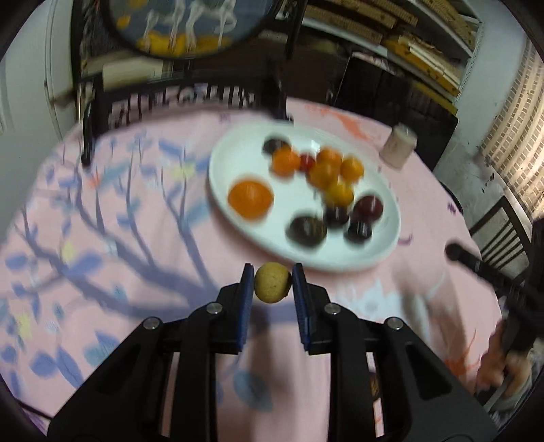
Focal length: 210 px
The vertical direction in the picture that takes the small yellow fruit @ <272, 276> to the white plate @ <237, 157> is up.
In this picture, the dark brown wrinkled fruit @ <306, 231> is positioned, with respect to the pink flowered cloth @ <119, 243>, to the right.
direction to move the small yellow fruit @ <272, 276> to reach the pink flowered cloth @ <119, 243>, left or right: left
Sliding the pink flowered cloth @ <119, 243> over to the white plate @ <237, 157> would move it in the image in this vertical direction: up.
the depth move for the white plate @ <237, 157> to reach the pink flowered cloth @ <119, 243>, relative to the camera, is closer
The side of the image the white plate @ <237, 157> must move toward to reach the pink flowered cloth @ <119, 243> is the left.
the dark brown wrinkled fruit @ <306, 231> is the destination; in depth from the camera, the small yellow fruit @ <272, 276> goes farther
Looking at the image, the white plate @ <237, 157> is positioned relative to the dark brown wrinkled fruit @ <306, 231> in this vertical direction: up.
